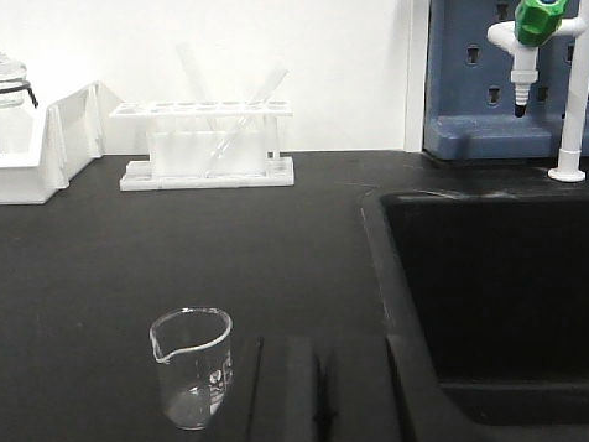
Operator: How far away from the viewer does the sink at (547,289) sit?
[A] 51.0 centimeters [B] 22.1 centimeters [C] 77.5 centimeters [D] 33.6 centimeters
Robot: [C] 77.5 centimeters
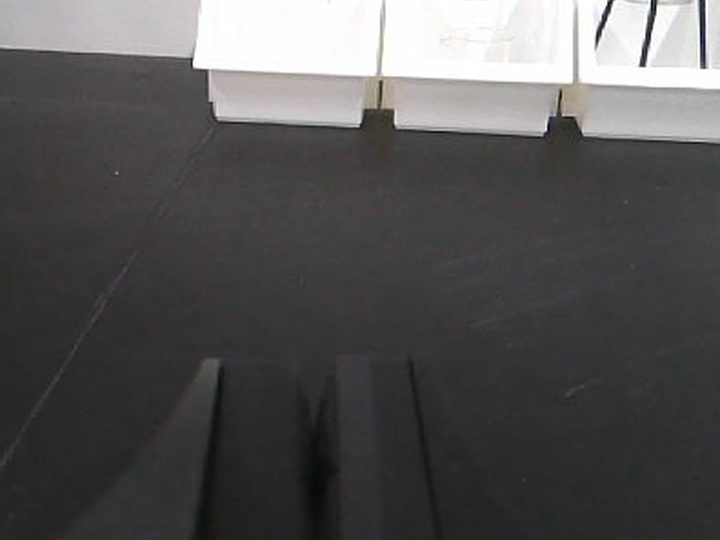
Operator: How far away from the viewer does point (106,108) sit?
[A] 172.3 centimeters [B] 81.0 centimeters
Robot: [B] 81.0 centimeters
